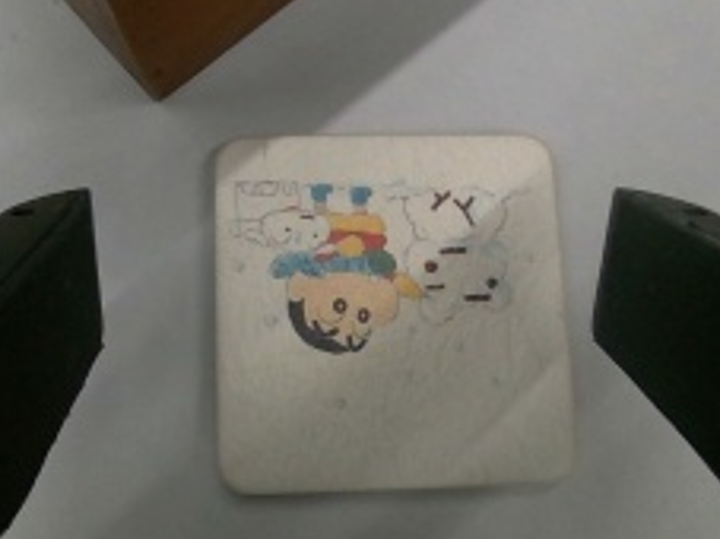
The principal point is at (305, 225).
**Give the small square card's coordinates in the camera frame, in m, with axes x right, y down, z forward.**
0.015, 0.022, 0.112

